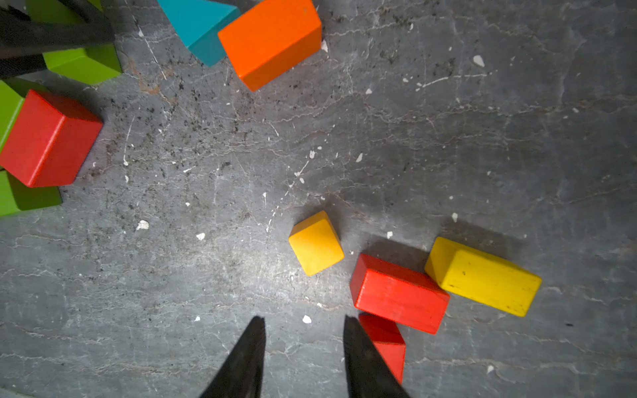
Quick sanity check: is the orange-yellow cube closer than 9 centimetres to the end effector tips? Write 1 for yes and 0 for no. 1
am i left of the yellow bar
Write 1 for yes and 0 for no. 1
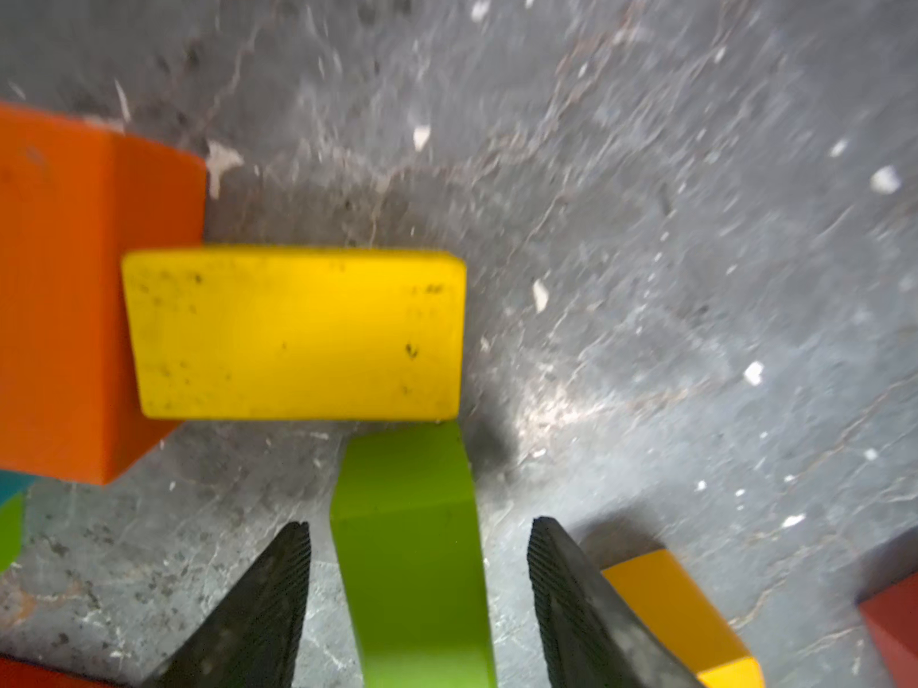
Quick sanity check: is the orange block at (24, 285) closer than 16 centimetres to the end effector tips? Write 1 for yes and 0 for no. 1
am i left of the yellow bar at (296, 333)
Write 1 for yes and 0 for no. 0
